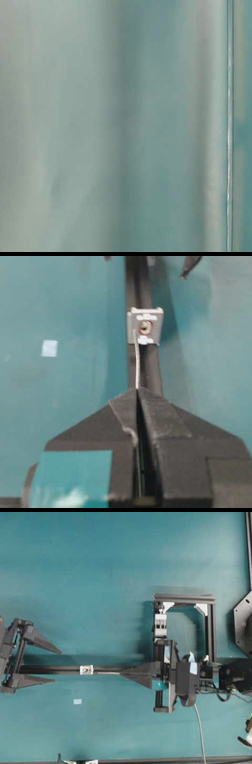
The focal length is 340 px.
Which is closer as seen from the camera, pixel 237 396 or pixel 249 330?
pixel 237 396

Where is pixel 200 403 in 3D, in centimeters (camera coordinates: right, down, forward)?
(5.4, 1.5, 24.8)

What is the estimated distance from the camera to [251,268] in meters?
0.363

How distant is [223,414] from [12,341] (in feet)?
0.566

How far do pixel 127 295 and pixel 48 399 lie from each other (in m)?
0.099

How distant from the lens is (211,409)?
0.245 meters

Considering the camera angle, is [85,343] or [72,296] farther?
[72,296]

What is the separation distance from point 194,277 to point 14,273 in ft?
0.580

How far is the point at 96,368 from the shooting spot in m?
0.262

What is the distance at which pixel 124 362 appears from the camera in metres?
0.267

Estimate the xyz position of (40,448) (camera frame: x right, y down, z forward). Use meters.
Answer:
(-0.055, 0.042, 0.217)

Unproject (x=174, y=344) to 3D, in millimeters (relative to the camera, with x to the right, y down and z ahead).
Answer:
(40, -31, 284)

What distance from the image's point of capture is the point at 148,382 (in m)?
0.209

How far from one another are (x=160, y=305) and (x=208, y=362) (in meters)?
0.076

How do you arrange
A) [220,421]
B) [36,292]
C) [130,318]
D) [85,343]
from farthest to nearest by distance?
[36,292]
[85,343]
[220,421]
[130,318]

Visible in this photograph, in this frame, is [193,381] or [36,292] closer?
[193,381]

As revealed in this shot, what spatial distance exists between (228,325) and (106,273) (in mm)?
129

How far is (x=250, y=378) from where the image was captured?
0.266 metres

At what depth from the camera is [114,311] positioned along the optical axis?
0.304 m

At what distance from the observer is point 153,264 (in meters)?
0.357

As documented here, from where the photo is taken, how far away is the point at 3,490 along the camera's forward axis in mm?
199

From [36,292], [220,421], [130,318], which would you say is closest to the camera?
[130,318]

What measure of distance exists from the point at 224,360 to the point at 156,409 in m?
0.180
